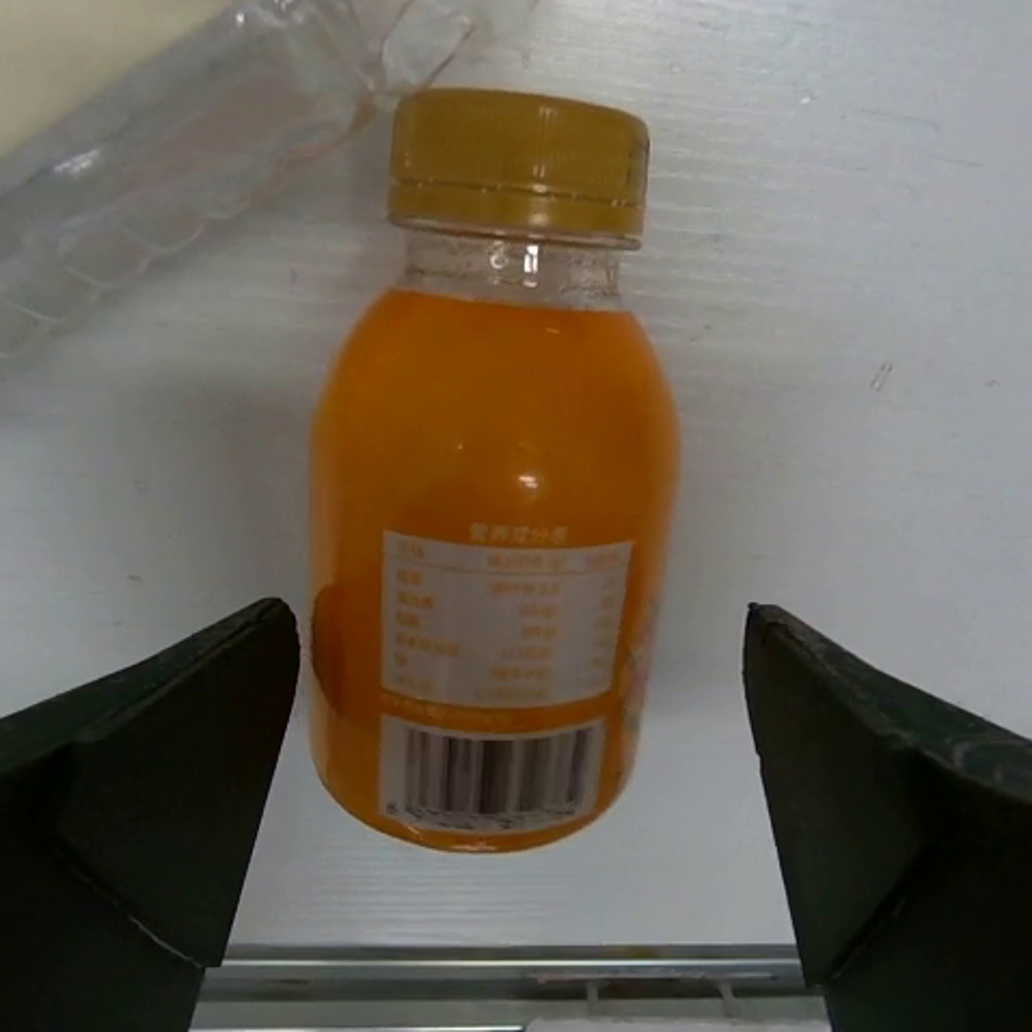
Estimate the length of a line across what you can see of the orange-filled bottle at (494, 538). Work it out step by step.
Actual size ≈ 11.0 cm
Edges: (494, 91), (494, 849)
Size in pixels = 849 − 91 = 758 px
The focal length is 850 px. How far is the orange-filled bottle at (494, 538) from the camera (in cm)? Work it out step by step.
Depth = focal length × actual size ÷ size in pixels = 850 × 11.0 ÷ 758 = 12.3 cm
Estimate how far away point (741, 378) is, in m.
0.178
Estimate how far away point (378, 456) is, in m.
0.117
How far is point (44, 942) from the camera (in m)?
0.077
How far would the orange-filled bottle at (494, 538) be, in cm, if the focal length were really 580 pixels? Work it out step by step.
Depth = focal length × actual size ÷ size in pixels = 580 × 11.0 ÷ 758 = 8.4 cm
